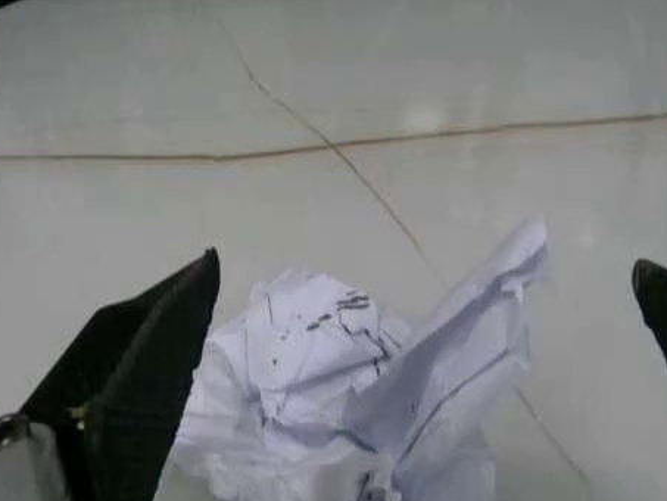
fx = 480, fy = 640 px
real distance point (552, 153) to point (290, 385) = 21.2 centimetres
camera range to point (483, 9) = 45.9 centimetres
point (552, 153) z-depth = 28.6 centimetres
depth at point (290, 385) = 16.1 centimetres
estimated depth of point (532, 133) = 30.4 centimetres
